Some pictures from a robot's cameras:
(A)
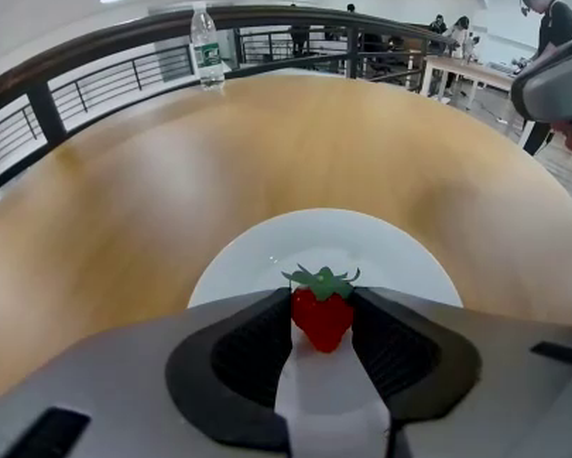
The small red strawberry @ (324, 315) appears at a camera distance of eleven centimetres.
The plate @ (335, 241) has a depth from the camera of fifteen centimetres.
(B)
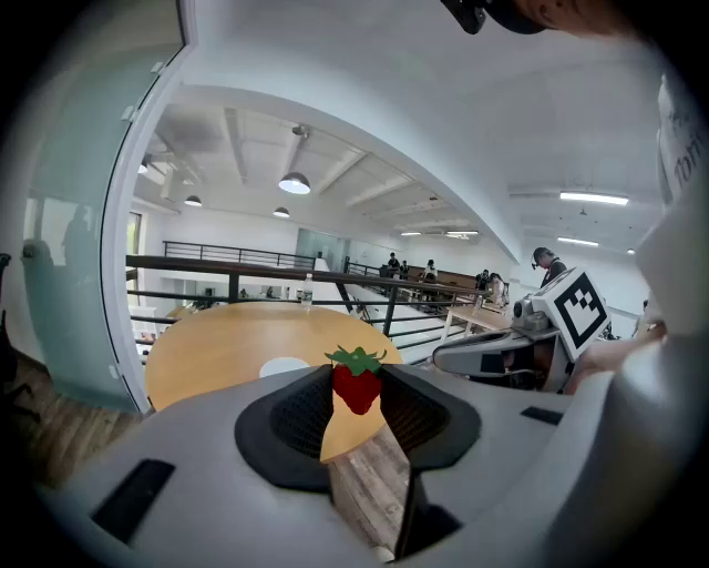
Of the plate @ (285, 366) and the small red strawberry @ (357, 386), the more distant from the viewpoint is the plate.
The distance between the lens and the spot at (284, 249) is six hundred forty-two centimetres.
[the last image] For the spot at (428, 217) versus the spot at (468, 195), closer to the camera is the spot at (468, 195).
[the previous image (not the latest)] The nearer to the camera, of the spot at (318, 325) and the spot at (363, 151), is the spot at (318, 325).
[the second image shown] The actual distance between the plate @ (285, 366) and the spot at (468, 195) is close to two hundred seventy-nine centimetres.
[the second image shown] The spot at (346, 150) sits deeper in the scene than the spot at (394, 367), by three hundred forty centimetres.
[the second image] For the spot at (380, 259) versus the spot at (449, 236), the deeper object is the spot at (380, 259).
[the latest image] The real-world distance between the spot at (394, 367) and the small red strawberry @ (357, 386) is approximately three centimetres.
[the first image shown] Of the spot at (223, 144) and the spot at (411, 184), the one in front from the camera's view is the spot at (411, 184).
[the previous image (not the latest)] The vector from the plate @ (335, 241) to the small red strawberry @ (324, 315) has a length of six centimetres.
